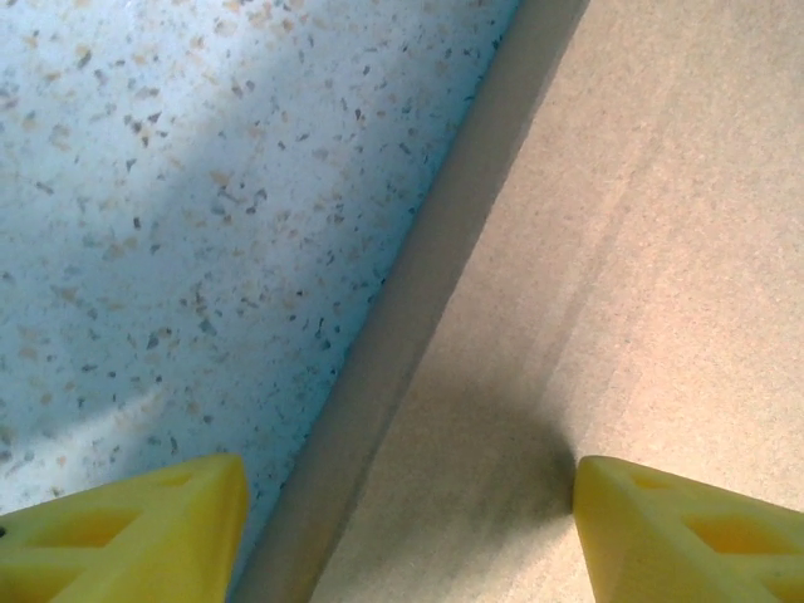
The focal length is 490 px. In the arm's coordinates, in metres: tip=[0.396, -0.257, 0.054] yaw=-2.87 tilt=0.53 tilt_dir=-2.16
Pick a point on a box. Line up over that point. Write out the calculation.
Box: at (628, 253)
Where the gripper would land: (408, 480)
Gap right in the picture ≈ 0.040 m
Gap up in the picture ≈ 0.043 m
Picture right, in the arm's axes = (cos(yaw), sin(yaw)) = (cos(-2.87), sin(-2.87)) = (-0.963, -0.268)
Picture up, in the arm's axes = (-sin(yaw), cos(yaw)) = (0.268, -0.963)
Move = gap right * picture right + gap up * picture up = 0.040 * (-0.963, -0.268) + 0.043 * (0.268, -0.963) = (-0.027, -0.052) m
Target = tip + move = (0.396, -0.257) + (-0.027, -0.052) = (0.369, -0.309) m
Length of the move = sqrt((-0.027)^2 + (-0.052)^2) = 0.059 m
Lined up before the move (within 0.02 m)? 0.059 >= 0.02, so no
